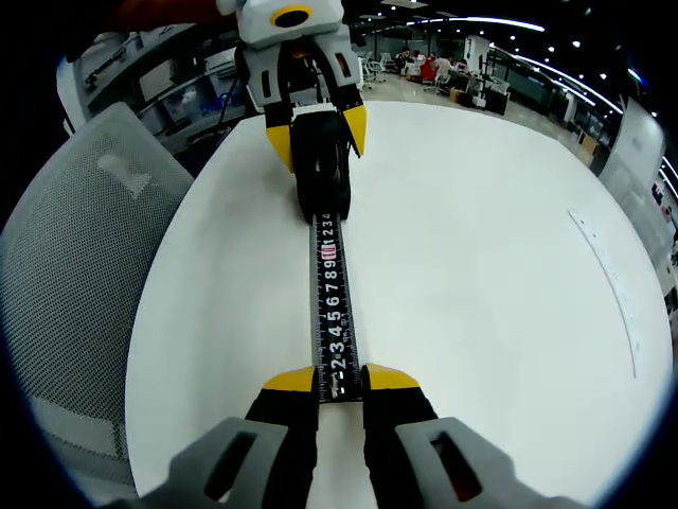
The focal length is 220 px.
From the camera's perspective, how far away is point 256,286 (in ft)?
0.537

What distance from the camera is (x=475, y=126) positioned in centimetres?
38.5

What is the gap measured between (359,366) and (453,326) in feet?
0.233

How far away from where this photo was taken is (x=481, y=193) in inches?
8.86

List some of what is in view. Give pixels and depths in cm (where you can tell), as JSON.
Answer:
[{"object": "grey mesh chair", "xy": [86, 266]}, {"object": "black tape measure case", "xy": [320, 161], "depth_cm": 15.8}]

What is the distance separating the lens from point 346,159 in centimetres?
17.1

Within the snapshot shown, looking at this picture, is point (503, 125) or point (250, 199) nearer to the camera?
point (250, 199)

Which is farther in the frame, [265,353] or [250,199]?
[250,199]

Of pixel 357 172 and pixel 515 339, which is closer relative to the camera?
pixel 515 339

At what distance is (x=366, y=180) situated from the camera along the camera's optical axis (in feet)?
0.777

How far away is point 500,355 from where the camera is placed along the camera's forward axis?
120 mm

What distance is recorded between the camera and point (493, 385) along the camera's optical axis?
0.109 meters

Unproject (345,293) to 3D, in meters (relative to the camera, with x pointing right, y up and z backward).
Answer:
(0.002, -0.020, -0.144)

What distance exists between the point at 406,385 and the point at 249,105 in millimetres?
1137

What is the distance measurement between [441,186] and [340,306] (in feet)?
0.618

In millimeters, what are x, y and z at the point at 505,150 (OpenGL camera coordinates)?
(329, 226, -319)

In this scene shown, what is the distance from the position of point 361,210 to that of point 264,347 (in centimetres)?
14.6

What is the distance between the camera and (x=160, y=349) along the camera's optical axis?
5.13 inches
